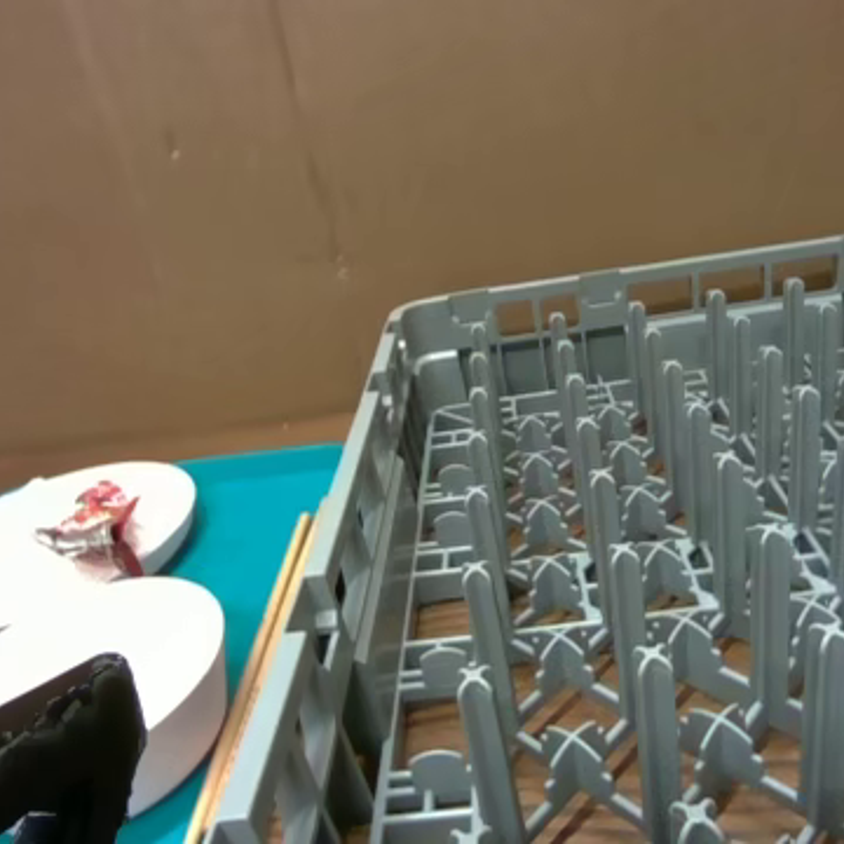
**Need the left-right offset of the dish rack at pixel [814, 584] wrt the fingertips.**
Right 142 mm.

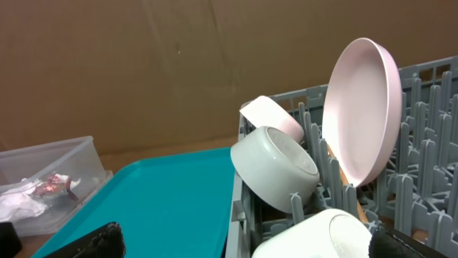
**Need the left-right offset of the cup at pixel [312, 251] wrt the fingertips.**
Right 45 mm.

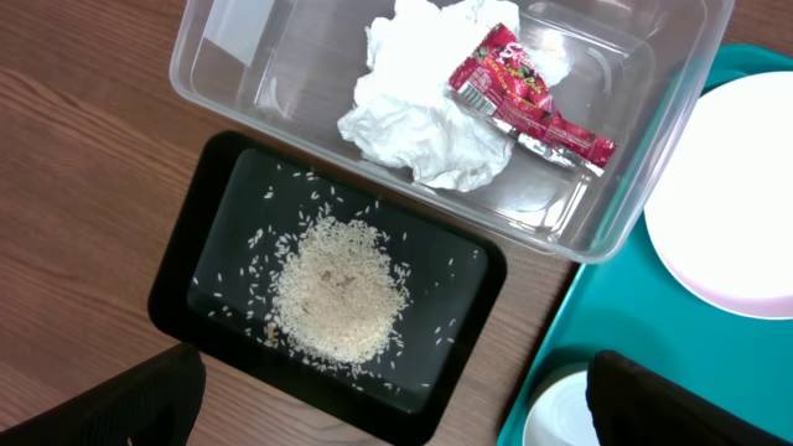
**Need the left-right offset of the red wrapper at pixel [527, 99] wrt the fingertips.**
Right 101 mm.

